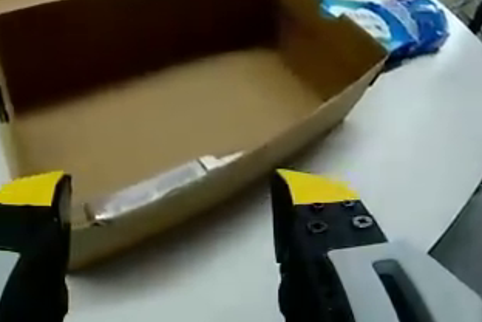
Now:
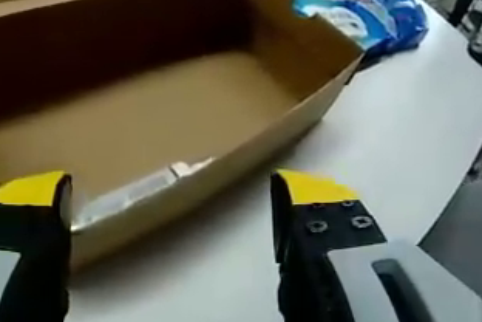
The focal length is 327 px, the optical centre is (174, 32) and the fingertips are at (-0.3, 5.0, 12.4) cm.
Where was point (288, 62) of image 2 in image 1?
[312, 62]
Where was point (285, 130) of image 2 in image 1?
[307, 130]
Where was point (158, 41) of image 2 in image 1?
[186, 35]
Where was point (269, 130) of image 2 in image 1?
[292, 130]
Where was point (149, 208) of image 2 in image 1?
[181, 199]
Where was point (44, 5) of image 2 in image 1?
out of view
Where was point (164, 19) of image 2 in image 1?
[193, 14]
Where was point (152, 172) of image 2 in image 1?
[180, 165]
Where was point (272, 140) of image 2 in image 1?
[294, 139]
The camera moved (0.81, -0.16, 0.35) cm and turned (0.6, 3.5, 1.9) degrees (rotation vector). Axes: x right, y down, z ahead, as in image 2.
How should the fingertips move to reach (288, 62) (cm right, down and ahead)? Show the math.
Same point in image 1: (312, 62)
Lens distortion: small
With the camera's turn undone = (312, 62) rotated by (-0.6, -3.5, -1.9) degrees = (290, 61)
Shift in x = 290 - 288 = 2 px, too small to triangulate
Estimated depth: about 32.1 cm
Right of the camera: about 11.7 cm
Down from the camera: about 3.1 cm
Offset = (right, down, depth) - fingertips = (11.7, 3.1, 32.1) - (-0.3, 5.0, 12.4) = (12.0, -1.9, 19.7) cm
Between the fingers? no
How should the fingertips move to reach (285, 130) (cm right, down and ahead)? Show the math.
Same point in image 1: (307, 130)
Lens distortion: too large to triangulate
Estimated depth: about 21.9 cm
Right of the camera: about 8.0 cm
Down from the camera: about 7.1 cm
Offset = (right, down, depth) - fingertips = (8.0, 7.1, 21.9) - (-0.3, 5.0, 12.4) = (8.3, 2.1, 9.5) cm
Between the fingers? no
